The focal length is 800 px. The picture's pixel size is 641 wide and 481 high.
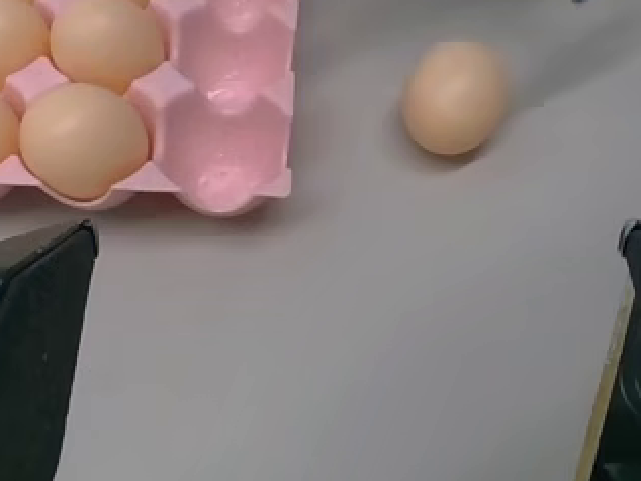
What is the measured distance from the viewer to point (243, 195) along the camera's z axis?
0.870 ft

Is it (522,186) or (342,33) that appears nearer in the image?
(522,186)

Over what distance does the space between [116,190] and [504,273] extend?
13.0cm

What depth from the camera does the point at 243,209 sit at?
26.8 cm

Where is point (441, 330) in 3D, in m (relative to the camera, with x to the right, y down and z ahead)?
(0.037, 0.028, 0.252)

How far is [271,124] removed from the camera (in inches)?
10.73

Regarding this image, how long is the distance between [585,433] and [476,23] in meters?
0.195

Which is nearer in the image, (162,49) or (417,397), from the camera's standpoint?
(417,397)

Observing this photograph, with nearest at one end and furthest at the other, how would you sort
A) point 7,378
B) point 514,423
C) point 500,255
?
1. point 7,378
2. point 514,423
3. point 500,255

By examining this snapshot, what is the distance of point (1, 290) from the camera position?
7.4cm

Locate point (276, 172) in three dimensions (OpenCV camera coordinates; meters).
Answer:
(-0.015, -0.023, 0.263)

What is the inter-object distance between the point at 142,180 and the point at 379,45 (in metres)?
0.139

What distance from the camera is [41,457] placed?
8.2cm

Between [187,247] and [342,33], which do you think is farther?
[342,33]

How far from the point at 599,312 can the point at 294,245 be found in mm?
101

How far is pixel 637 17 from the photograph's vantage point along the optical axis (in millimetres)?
361

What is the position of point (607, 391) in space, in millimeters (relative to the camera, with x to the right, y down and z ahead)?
(85, 44, 241)

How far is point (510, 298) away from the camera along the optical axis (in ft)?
0.858

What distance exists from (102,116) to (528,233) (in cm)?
14.9

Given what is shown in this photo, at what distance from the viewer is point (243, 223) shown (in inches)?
10.82

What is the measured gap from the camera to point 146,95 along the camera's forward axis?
270mm

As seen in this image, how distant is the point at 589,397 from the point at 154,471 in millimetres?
128

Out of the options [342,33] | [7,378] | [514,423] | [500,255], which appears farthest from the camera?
[342,33]
